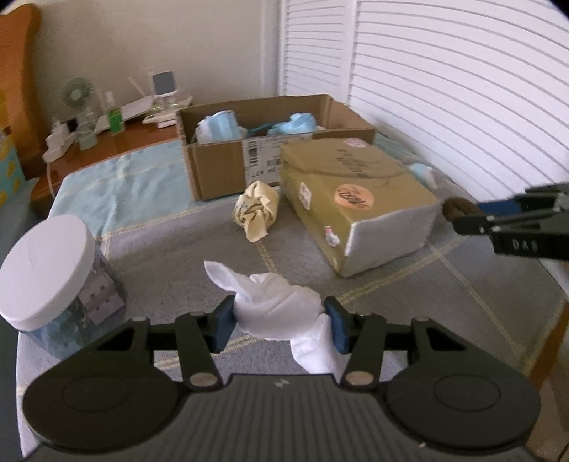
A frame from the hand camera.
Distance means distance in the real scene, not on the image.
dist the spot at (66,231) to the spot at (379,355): 204 mm
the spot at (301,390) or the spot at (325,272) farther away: The spot at (325,272)
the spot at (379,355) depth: 70 mm
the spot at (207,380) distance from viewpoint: 60 mm
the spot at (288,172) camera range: 250 mm
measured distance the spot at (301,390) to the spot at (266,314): 71 mm
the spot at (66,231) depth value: 146 mm
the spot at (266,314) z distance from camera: 126 mm
